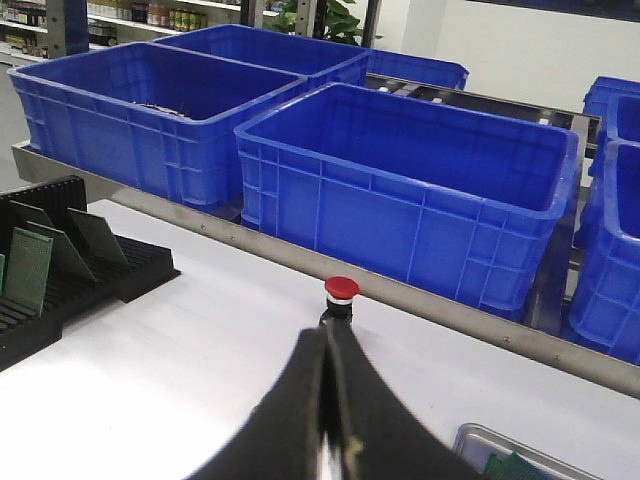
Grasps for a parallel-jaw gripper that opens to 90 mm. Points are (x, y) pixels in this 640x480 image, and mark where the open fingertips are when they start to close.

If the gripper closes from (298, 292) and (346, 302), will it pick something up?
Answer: No

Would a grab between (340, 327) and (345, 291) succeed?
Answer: Yes

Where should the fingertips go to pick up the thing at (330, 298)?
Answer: [[312, 302], [363, 312]]

